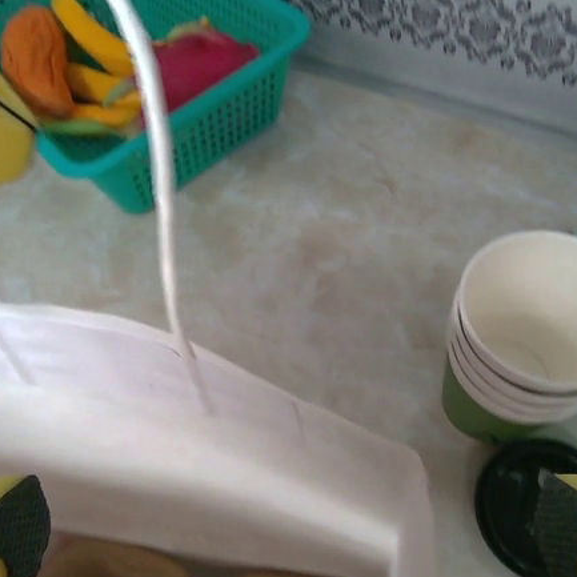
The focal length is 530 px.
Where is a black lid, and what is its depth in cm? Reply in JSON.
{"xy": [511, 479], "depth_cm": 34.9}
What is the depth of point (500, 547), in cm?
32.4
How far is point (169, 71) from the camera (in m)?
0.47
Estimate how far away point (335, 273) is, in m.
0.46
